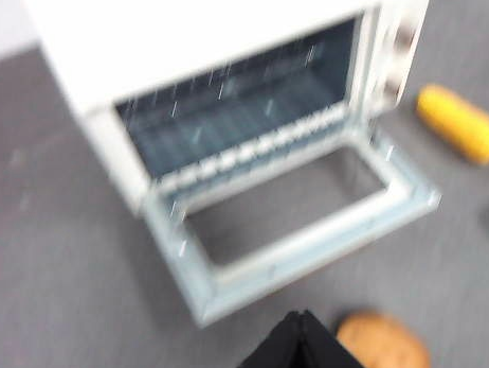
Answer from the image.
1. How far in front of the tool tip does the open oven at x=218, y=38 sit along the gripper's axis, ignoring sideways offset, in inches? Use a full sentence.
Looking down the gripper's axis, the fingertips are behind the open oven at x=218, y=38 by 13.9 inches.
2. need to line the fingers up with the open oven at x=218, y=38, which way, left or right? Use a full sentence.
The open oven at x=218, y=38 is positioned to the gripper's left.
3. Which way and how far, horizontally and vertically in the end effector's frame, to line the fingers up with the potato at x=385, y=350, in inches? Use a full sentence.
To center the potato at x=385, y=350 on the tool axis, the gripper moves 3.2 inches to the right and 7.7 inches down.
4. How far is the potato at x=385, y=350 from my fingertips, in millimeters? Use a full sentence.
The straight-line distance between the gripper tips and the potato at x=385, y=350 is 352 millimeters.
